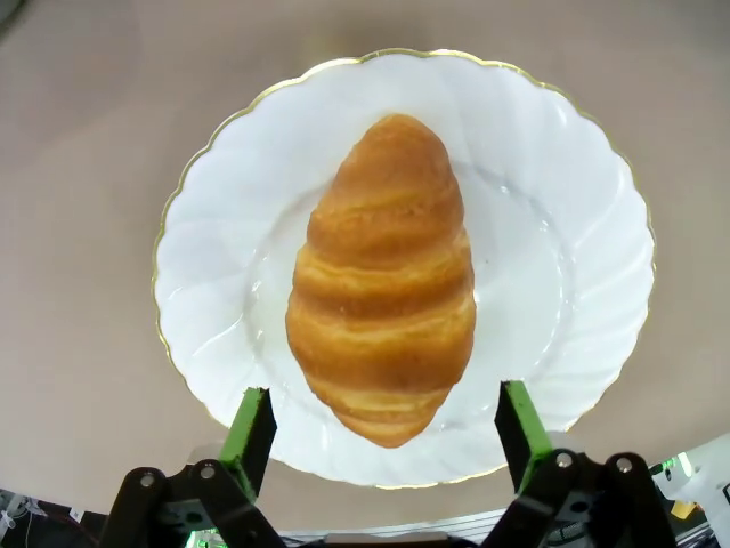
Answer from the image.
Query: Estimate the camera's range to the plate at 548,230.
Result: 14.9 cm or so.
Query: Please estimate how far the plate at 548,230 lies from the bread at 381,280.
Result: 7.3 cm
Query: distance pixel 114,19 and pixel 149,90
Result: About 3.5 cm.
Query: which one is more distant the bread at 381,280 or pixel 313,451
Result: Pixel 313,451 is further.
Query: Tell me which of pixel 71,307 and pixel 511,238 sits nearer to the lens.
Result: Pixel 511,238, by the look of it.
